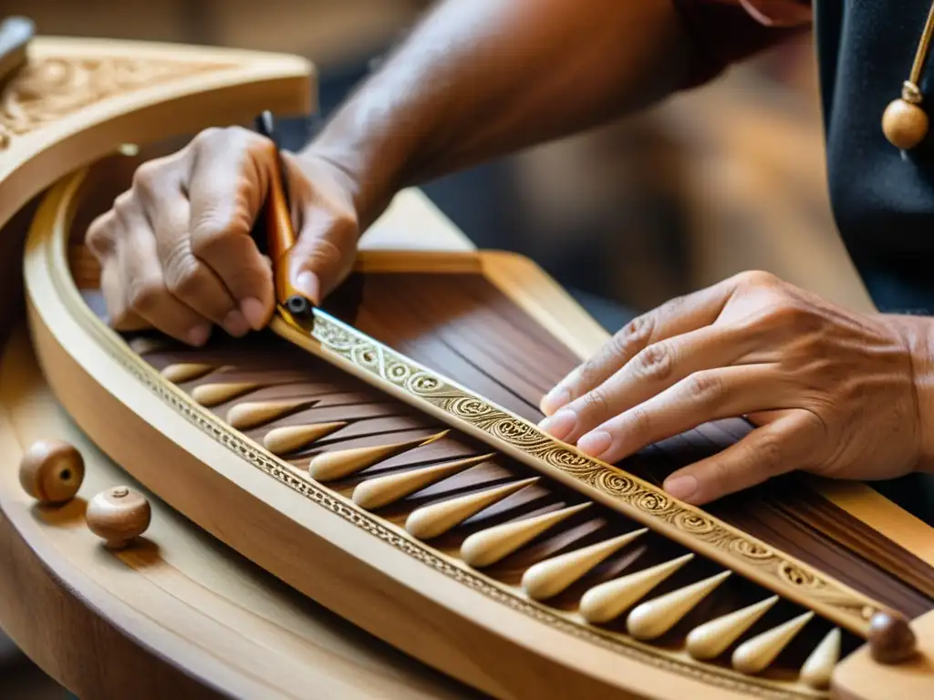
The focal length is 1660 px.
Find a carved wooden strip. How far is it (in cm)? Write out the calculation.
Position in the image: (585, 472)
Opposite edges: (276, 318), (869, 617)
Apparent span = √((869 - 276)² + (617 - 318)²) = 664 px
Physical span ≈ 22.2 cm
Depth = focal length × physical span / apparent span = 1660 × 22.2 / 664 = 55.5 cm
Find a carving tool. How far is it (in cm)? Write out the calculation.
Position in the image: (282, 237)
Opposite edges: (265, 112), (295, 324)
Apparent span = √((295 - 265)² + (324 - 112)²) = 214 px
Physical span ≈ 8.6 cm
Depth = focal length × physical span / apparent span = 1660 × 8.6 / 214 = 66.7 cm
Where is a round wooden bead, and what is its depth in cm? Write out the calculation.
Position in the image: (51, 471)
Opposite edges: (36, 440), (67, 501)
Apparent span = √((67 - 36)² + (501 - 440)²) = 68 px
Physical span ≈ 2.4 cm
Depth = focal length × physical span / apparent span = 1660 × 2.4 / 68 = 58.6 cm
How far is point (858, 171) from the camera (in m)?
0.690
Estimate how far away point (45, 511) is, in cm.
59.6
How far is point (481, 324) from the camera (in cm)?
69.0
